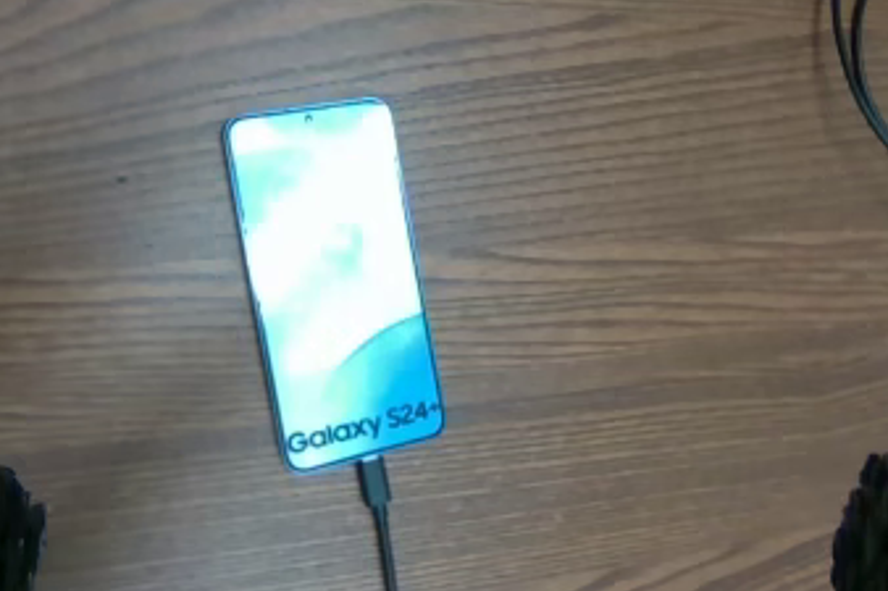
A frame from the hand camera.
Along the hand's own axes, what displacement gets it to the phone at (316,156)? 59mm to the left, 72mm down, 282mm forward.
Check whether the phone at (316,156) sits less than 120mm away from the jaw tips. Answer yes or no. No.
